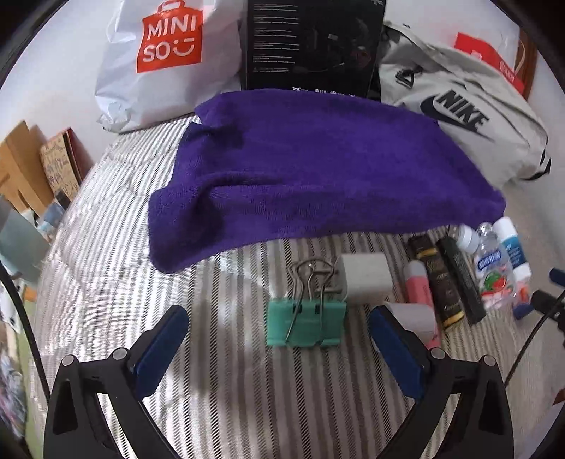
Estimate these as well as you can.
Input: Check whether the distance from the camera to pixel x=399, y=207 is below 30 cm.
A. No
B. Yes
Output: B
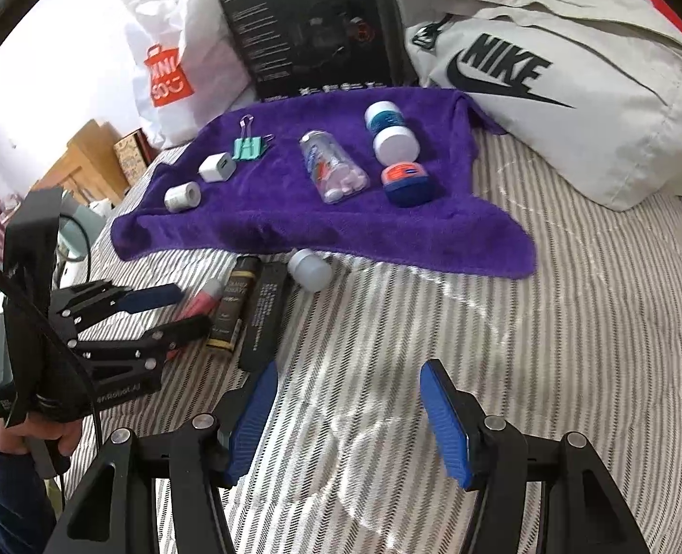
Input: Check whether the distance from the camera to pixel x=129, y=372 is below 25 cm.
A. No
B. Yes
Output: B
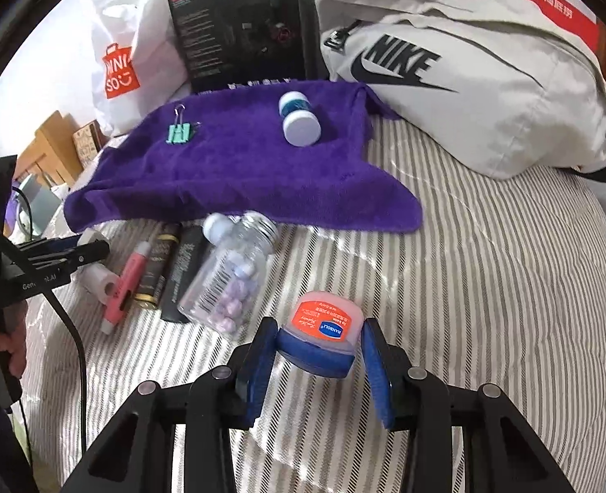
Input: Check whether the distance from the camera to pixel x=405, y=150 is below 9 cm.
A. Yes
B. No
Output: B
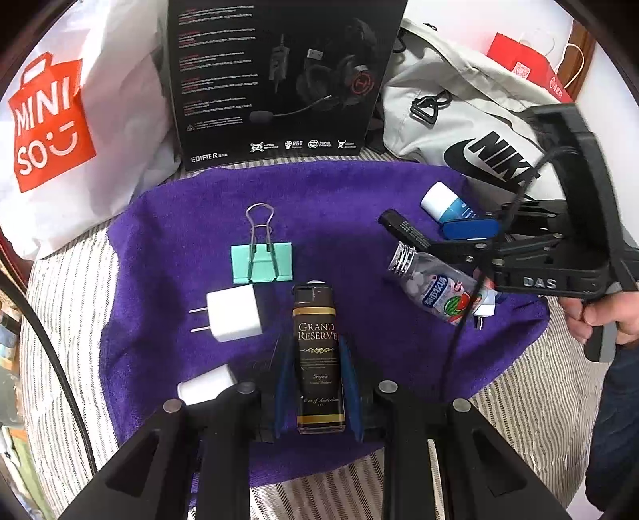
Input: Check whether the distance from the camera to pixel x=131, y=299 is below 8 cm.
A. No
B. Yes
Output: A
